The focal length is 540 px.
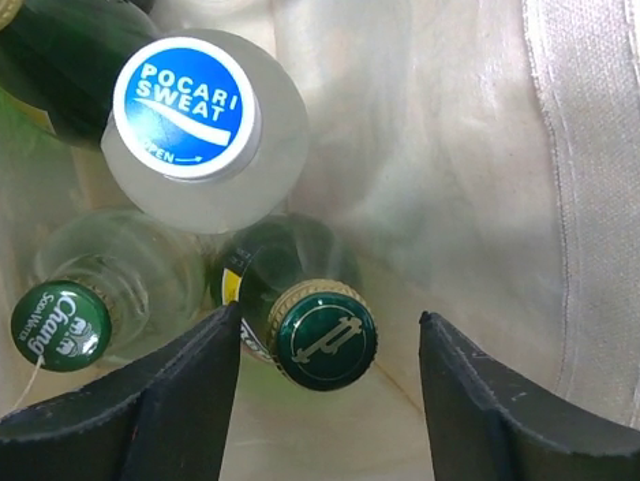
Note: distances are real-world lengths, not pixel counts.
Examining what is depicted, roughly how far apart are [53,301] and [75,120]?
89 millimetres

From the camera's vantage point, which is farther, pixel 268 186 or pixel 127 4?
pixel 127 4

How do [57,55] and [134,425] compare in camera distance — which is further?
[57,55]

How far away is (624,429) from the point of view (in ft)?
0.222

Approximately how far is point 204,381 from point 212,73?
65 mm

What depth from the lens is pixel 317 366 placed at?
130 mm

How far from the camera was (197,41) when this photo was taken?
4.52 inches

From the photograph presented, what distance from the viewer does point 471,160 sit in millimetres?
153

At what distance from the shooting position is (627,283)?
0.113 m

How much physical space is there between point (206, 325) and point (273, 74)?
0.076 m

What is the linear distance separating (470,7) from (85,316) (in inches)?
5.38

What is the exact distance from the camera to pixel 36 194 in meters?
0.246

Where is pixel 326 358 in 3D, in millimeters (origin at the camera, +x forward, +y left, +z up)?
(131, -2, -29)

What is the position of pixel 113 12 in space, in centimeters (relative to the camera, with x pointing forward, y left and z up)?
(20.6, 7.7, 8.5)

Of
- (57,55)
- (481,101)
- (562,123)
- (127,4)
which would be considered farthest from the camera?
(127,4)

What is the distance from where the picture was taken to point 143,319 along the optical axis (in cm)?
17.7

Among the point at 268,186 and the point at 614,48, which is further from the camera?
the point at 268,186

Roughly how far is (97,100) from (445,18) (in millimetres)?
132

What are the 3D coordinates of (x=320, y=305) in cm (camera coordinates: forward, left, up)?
(13.1, 0.0, -1.6)

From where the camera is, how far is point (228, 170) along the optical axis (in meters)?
0.121

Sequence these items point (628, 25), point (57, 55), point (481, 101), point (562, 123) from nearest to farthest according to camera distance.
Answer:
point (628, 25) < point (562, 123) < point (481, 101) < point (57, 55)

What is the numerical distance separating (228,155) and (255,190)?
0.040 meters

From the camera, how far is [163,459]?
0.300 feet
